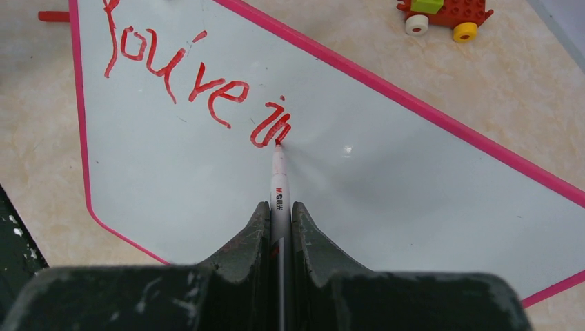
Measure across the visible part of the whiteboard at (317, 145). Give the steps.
Physical size ≈ 31.5 cm
Edge pixels: (79, 117), (545, 172)
Apparent size = √((545 − 79)² + (172 − 117)²) = 469 px
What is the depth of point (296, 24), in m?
0.39
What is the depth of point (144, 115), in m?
0.21
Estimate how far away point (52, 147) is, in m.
0.36
